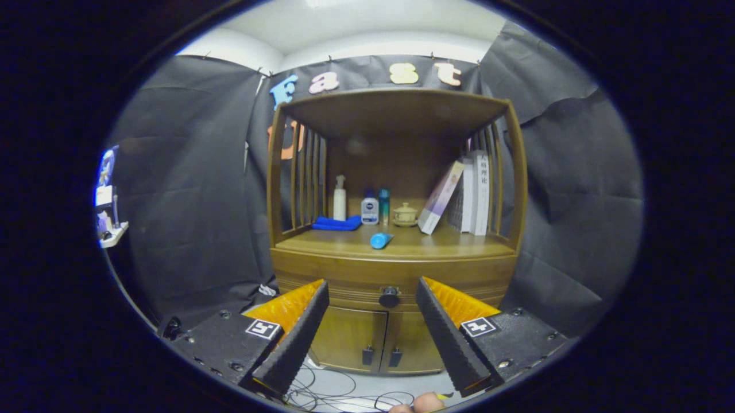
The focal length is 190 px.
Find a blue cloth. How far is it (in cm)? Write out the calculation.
Location: (325, 224)
Endpoints: (312, 225), (361, 222)
Span in the image = sqrt((361 - 312)^2 + (225 - 222)^2) = 49 px
Real span: about 15.4 cm
Distance = focal length * real span / span in the image = 190 * 15.4 / 49 = 59.7 cm
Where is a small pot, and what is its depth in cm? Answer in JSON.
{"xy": [404, 214], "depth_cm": 57.9}
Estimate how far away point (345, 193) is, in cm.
65.0
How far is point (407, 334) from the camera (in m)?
0.32
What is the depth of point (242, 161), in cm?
93.1
